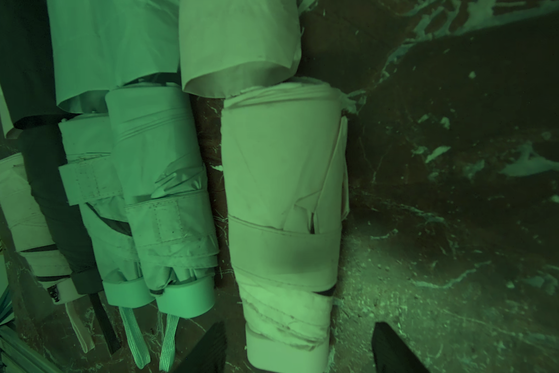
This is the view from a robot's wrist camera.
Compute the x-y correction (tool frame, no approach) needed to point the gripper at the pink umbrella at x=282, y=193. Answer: 0.3 inches to the left; 1.5 inches up.
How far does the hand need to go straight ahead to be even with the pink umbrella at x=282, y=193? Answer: About 1.7 inches.
